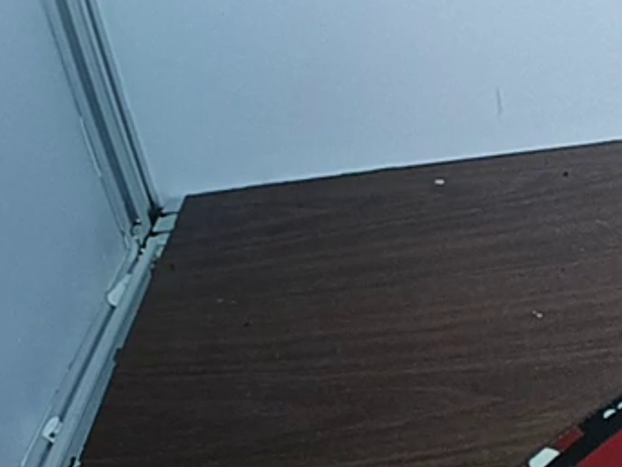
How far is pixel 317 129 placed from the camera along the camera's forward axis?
479 mm

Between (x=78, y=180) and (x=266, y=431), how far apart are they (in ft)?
0.85

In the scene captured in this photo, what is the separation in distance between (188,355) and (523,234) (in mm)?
214

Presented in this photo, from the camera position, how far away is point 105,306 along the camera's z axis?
1.361 feet

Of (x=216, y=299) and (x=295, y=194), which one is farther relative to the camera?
(x=295, y=194)

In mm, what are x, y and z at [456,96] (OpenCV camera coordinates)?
(114, -106, 458)

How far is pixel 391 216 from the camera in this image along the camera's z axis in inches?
16.20

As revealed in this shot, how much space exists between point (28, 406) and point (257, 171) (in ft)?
0.87

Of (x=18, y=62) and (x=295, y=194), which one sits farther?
(x=295, y=194)

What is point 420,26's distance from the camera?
1.423ft

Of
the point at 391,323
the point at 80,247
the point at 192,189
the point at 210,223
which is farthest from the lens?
the point at 192,189

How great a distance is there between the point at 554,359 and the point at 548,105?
251 millimetres

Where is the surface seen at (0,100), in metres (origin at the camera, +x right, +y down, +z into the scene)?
(-0.192, -0.082, 0.337)

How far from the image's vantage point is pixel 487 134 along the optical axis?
47.1cm

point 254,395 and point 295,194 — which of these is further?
point 295,194

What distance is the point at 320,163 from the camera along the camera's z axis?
0.49m

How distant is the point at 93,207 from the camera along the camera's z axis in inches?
17.69

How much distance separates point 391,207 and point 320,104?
0.353 ft

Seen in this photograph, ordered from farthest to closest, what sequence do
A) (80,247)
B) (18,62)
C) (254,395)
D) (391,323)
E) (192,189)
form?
(192,189) → (80,247) → (18,62) → (391,323) → (254,395)

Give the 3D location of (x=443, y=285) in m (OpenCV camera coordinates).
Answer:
(0.075, 0.029, 0.339)

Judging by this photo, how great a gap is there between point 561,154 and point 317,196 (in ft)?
0.63

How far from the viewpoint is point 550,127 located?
1.515 ft

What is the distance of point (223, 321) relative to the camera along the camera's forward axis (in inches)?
13.67
